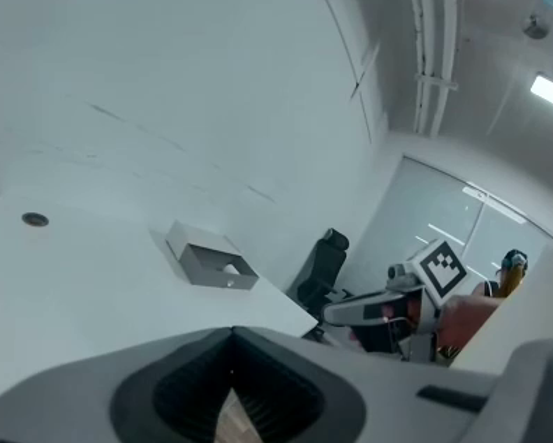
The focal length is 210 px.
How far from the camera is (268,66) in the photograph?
2.266 feet

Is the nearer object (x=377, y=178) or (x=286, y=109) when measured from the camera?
(x=286, y=109)

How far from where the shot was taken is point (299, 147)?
1069mm

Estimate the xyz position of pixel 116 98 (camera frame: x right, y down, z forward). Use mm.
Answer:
(-377, -314, 381)

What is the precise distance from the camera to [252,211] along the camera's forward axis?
1.024 metres

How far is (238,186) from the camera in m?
0.870

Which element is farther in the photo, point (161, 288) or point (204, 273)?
point (204, 273)

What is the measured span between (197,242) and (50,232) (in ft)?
1.243

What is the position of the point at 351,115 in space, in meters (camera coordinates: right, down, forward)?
(0.510, -0.689, 1.322)

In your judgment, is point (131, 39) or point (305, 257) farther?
point (305, 257)

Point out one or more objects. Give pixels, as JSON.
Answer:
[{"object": "box", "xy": [208, 262]}]

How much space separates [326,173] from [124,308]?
1.367 meters

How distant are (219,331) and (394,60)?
2314mm

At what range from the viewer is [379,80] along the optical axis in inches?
56.41

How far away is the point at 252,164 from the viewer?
0.871 meters

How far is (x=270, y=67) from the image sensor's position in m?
0.700

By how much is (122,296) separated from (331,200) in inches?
63.75

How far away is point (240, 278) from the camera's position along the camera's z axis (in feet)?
1.913
